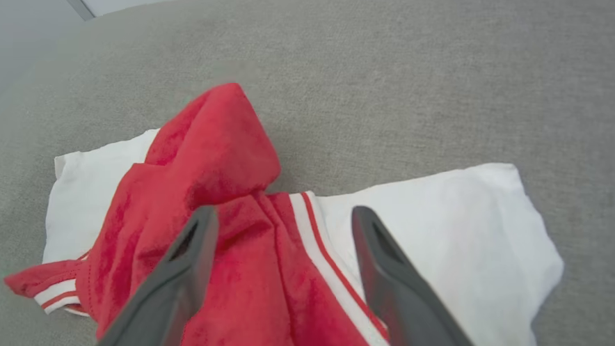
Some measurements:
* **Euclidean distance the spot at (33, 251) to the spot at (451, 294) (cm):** 33.4
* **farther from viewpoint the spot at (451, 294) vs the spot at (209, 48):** spot at (209, 48)
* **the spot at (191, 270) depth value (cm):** 8.0
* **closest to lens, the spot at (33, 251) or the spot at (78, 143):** spot at (33, 251)
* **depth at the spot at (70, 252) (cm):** 25.7
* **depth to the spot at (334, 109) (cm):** 26.6
